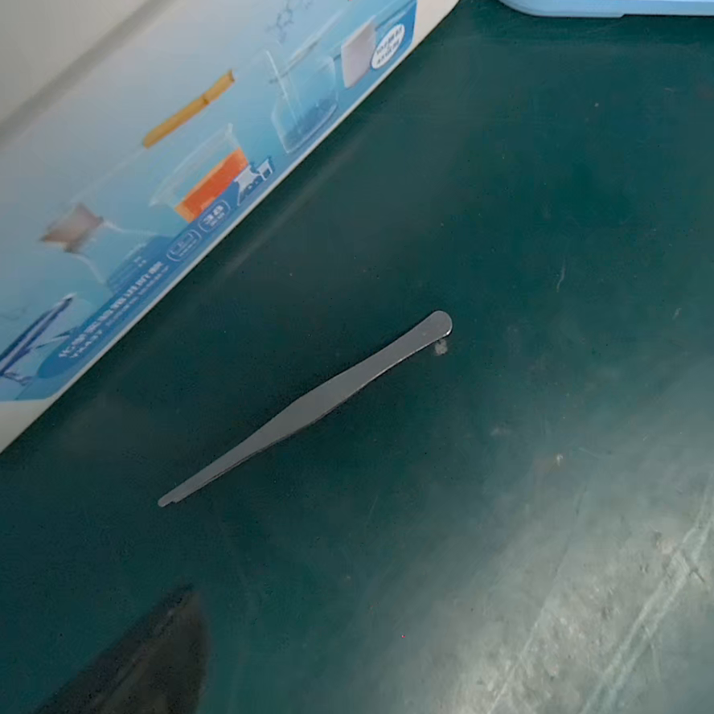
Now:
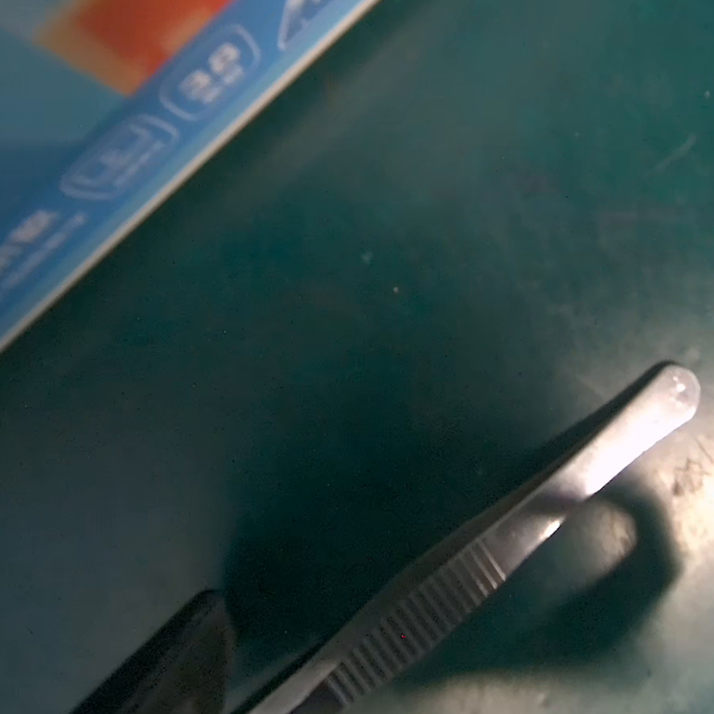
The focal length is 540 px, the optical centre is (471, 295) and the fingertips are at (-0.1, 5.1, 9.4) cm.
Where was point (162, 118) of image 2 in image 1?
[197, 230]
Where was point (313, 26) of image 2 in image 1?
[250, 197]
